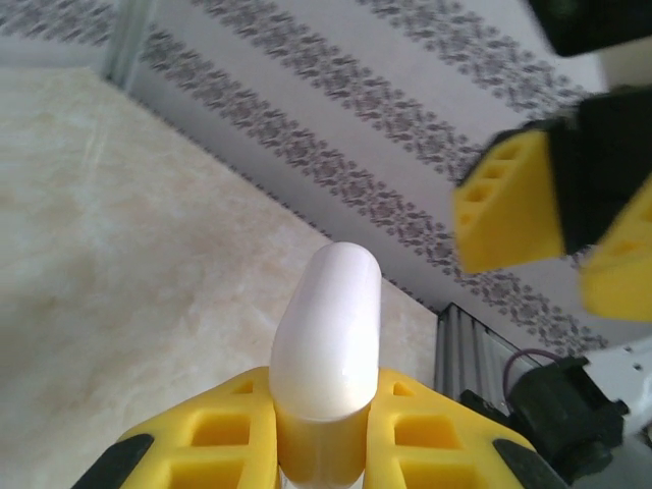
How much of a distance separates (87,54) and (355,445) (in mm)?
785

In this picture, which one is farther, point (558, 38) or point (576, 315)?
point (576, 315)

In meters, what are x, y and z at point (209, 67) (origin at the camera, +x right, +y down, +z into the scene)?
(-0.189, -0.309, 0.684)

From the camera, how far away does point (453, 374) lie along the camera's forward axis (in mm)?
541

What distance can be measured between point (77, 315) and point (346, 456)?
31.4 centimetres

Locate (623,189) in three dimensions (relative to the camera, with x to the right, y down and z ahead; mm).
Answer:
(126, -24, 164)

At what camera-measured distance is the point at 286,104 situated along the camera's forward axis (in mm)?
668

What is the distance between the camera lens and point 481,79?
572mm

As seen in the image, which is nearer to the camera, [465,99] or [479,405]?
[479,405]

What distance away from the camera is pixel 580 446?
340mm

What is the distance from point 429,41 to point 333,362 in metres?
0.61

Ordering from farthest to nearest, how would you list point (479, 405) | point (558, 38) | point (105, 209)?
point (479, 405)
point (105, 209)
point (558, 38)

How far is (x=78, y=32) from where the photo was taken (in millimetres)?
619

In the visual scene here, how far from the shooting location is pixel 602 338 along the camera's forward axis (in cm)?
65.5

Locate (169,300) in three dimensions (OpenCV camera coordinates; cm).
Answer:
(-14.2, 5.0, 38.1)

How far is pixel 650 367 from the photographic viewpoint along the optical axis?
13.17 inches

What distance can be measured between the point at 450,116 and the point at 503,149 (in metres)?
0.48

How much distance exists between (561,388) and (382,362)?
187 mm

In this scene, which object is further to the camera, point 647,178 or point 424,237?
point 424,237

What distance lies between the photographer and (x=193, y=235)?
474 millimetres

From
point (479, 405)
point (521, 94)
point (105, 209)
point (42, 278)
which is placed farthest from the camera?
point (521, 94)

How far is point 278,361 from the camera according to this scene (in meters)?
0.07

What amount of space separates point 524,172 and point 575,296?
600mm
